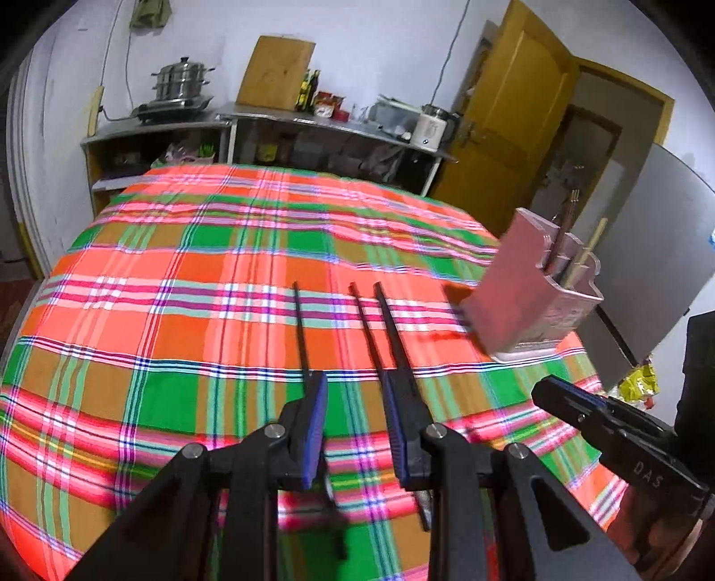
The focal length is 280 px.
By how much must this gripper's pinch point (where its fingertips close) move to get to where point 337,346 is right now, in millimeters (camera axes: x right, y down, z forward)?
(-12, -3, 93)

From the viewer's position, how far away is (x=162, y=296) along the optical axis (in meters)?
0.199

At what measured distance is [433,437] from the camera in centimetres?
7.5

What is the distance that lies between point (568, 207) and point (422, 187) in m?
1.341

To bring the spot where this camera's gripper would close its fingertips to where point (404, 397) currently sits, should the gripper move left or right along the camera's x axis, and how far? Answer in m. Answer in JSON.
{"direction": "right", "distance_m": 0.020}

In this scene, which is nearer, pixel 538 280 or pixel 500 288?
pixel 538 280

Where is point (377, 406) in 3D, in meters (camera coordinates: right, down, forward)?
(0.018, 0.074, 0.196)

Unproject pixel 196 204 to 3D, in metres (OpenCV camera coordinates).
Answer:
(-0.211, -0.139, 0.309)

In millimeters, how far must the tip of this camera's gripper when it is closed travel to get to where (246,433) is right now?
86

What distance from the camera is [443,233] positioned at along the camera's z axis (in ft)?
1.428

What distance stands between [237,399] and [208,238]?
18.4 cm

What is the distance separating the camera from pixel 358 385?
0.670 ft

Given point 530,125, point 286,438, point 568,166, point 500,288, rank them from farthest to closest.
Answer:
point 568,166 → point 530,125 → point 500,288 → point 286,438

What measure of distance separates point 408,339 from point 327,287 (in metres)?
0.092

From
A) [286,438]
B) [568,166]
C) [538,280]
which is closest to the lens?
[286,438]

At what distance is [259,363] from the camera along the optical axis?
192 mm

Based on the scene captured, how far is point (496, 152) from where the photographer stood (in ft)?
4.340

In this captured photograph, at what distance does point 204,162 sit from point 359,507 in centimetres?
122.8

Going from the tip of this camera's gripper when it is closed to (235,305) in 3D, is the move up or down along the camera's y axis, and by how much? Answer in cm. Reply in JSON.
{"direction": "up", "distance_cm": 3.6}

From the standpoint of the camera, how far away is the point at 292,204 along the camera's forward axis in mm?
379

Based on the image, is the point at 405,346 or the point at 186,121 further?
the point at 186,121

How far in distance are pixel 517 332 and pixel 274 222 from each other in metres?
0.301

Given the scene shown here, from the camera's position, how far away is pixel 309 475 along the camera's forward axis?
0.221 feet

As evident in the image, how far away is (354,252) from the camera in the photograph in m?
0.319

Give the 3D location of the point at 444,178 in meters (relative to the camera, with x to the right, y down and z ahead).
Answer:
(0.524, -0.739, 1.389)

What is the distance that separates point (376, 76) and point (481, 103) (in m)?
0.607

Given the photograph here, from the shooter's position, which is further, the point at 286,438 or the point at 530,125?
the point at 530,125
